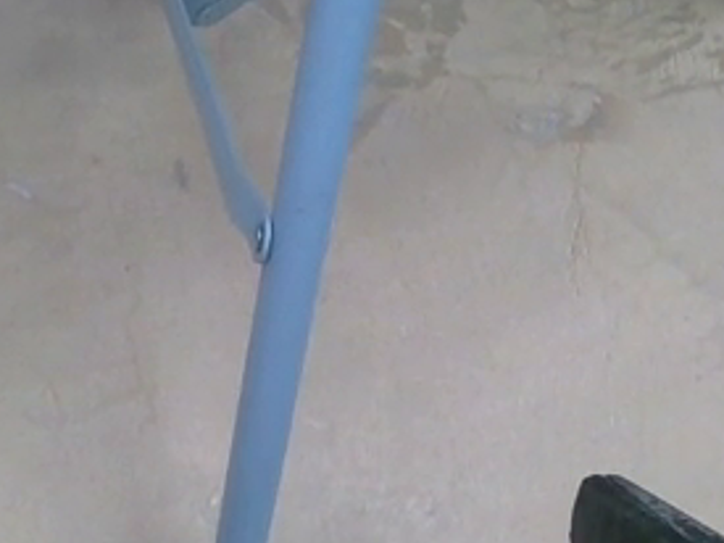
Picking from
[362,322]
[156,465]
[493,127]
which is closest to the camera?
[156,465]

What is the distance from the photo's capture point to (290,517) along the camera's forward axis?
1.155 feet

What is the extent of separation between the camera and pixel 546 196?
0.428 metres

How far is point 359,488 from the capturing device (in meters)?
0.363

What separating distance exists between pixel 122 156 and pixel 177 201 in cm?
2.4

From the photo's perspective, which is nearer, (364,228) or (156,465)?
(156,465)

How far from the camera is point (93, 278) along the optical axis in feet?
1.174

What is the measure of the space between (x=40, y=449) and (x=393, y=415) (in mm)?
115

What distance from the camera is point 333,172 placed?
233 mm

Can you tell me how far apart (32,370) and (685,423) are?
0.752 ft

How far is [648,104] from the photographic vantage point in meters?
0.460

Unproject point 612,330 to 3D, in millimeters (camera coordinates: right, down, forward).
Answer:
(89, 22, 416)

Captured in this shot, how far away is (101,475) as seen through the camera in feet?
1.106

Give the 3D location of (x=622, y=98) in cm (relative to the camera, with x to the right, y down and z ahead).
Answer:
(10.1, -6.8, 45.7)

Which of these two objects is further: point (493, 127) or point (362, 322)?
point (493, 127)

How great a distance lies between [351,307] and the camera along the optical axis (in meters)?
0.385

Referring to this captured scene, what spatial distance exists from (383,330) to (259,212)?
146 mm

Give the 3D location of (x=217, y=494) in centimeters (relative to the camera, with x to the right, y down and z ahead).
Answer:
(-4.5, 6.9, 34.7)

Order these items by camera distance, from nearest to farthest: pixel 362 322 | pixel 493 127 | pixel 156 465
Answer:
pixel 156 465 < pixel 362 322 < pixel 493 127

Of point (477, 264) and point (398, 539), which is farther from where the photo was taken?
point (477, 264)

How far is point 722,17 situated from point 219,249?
0.818 ft

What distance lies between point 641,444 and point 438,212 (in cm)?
10.8

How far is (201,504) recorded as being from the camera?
34.4cm
